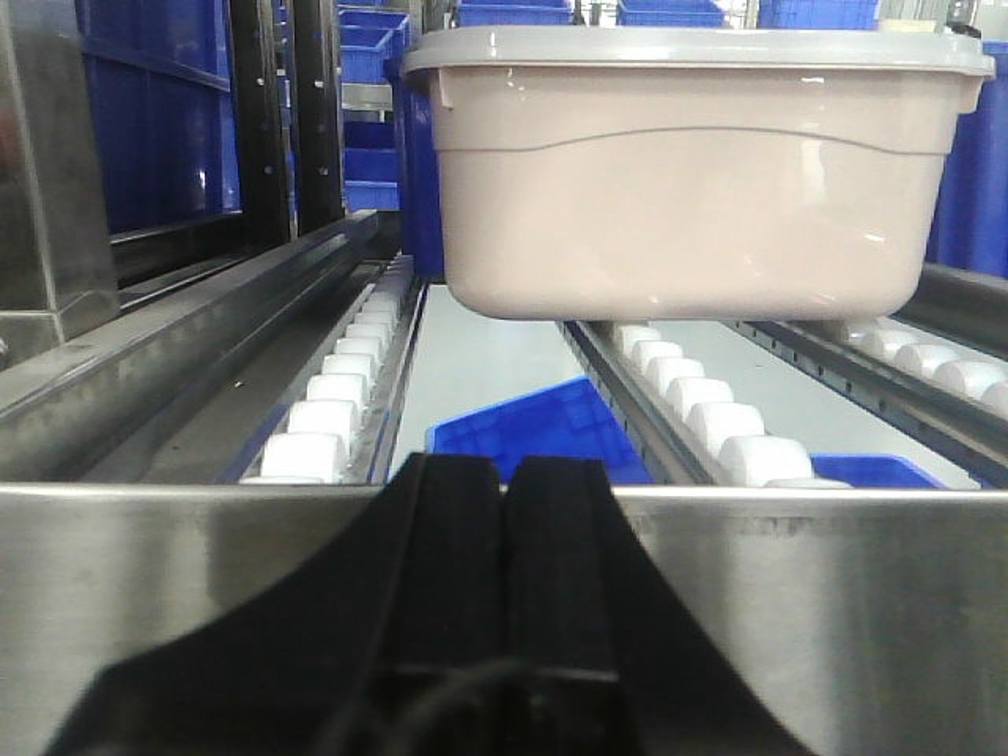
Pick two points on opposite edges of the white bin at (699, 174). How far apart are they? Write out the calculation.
Actual size ≈ 28.6 cm
Edge pixels: (440, 174), (941, 174)
Size in pixels = 941 - 440 = 501 px
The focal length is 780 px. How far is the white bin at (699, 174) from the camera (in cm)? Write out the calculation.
Distance = focal length × actual size / size in pixels = 780 × 28.6 / 501 = 44.5 cm
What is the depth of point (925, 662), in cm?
16.4
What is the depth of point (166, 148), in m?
0.909
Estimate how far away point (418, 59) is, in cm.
41.4
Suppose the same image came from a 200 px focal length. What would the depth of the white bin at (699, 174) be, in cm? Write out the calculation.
Distance = focal length × actual size / size in pixels = 200 × 28.6 / 501 = 11.4 cm
